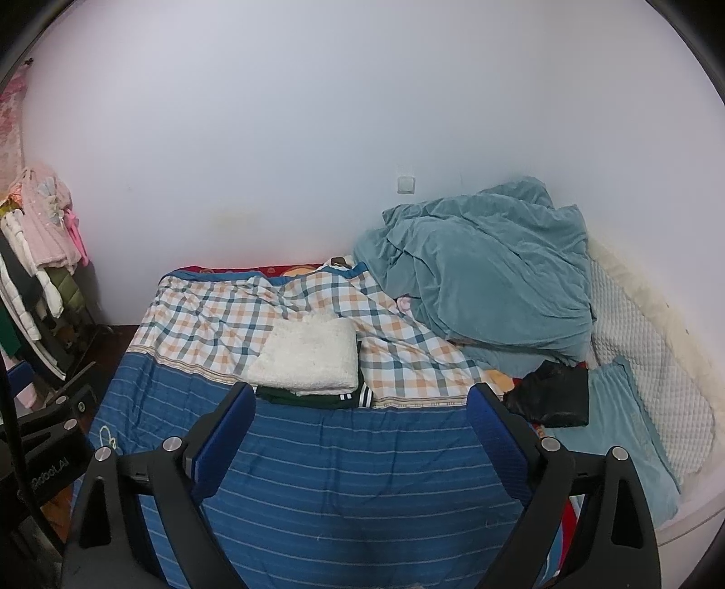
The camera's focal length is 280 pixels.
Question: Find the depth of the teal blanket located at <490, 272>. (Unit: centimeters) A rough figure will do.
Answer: Approx. 79 centimeters.

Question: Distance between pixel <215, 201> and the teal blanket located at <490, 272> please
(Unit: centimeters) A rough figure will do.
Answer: Approx. 116 centimeters.

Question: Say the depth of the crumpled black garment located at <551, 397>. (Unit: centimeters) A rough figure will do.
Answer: Approx. 64 centimeters.

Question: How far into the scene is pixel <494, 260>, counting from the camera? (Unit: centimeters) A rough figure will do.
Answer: Approx. 80 centimeters.

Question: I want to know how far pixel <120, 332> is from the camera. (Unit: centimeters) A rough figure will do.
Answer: Approx. 144 centimeters.

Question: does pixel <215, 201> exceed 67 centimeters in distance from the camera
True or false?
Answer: True.

